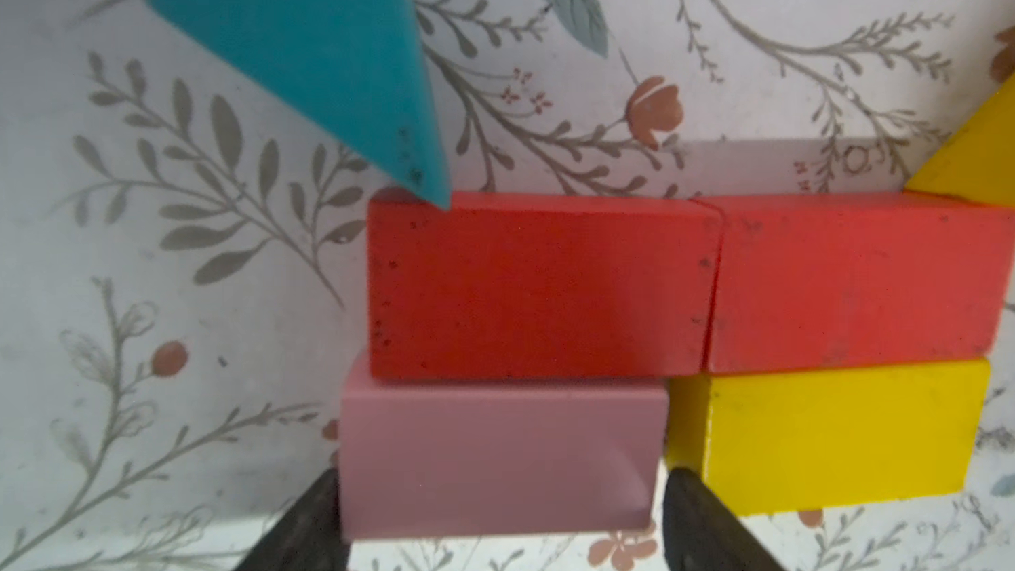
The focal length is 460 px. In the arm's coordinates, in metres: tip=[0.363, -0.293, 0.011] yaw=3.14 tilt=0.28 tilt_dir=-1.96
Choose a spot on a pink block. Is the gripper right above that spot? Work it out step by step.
Pink block: pixel (499, 458)
Spot straight below the gripper: (515, 493)
Gap right in the picture ≈ -0.004 m
Gap up in the picture ≈ 0.016 m
Picture right, in the arm's axes = (cos(yaw), sin(yaw)) = (cos(3.14), sin(3.14)) = (-1.000, 0.002)
Picture up, in the arm's axes = (-sin(yaw), cos(yaw)) = (-0.002, -1.000)
Move = gap right · picture right + gap up · picture up = -0.004 · (-1.000, 0.002) + 0.016 · (-0.002, -1.000) = (0.004, -0.016) m
Goal = tip + move = (0.363, -0.293) + (0.004, -0.016) = (0.367, -0.309) m
Distance to move = √(0.004² + (-0.016)²) = 0.016 m
Lined up (within 0.02 m)? 0.016 < 0.02, so yes
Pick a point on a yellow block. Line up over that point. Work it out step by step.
Yellow block: pixel (830, 437)
Spot straight below the gripper: (515, 493)
Gap right in the picture ≈ 0.065 m
Gap up in the picture ≈ 0.011 m
Picture right, in the arm's axes = (cos(yaw), sin(yaw)) = (cos(3.14), sin(3.14)) = (-1.000, 0.002)
Picture up, in the arm's axes = (-sin(yaw), cos(yaw)) = (-0.002, -1.000)
Move = gap right · picture right + gap up · picture up = 0.065 · (-1.000, 0.002) + 0.011 · (-0.002, -1.000) = (-0.065, -0.011) m
Goal = tip + move = (0.363, -0.293) + (-0.065, -0.011) = (0.298, -0.304) m
Distance to move = √((-0.065)² + (-0.011)²) = 0.066 m
Lined up before moving (within 0.02 m)? 0.066 ≥ 0.02, so no
